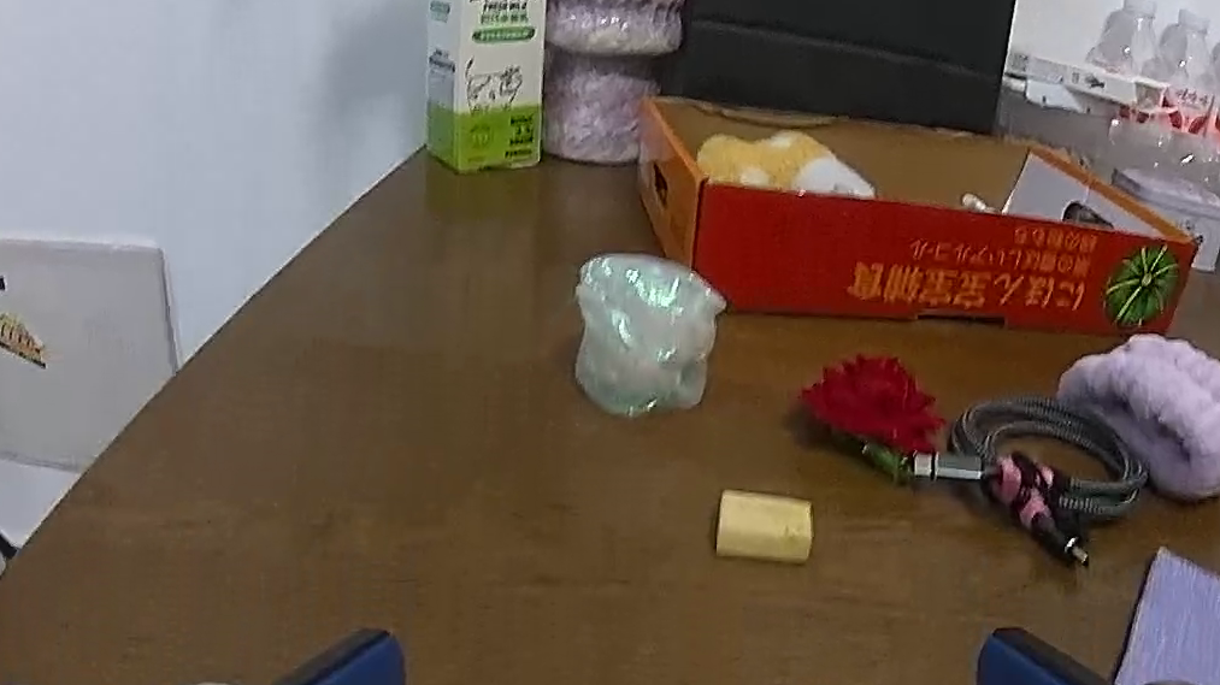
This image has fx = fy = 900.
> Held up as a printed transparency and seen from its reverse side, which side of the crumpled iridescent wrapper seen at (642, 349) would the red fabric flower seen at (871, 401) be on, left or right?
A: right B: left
B
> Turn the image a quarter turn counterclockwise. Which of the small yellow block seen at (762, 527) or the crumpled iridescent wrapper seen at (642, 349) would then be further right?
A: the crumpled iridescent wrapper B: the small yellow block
B
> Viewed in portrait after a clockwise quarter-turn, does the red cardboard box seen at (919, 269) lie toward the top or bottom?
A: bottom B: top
A
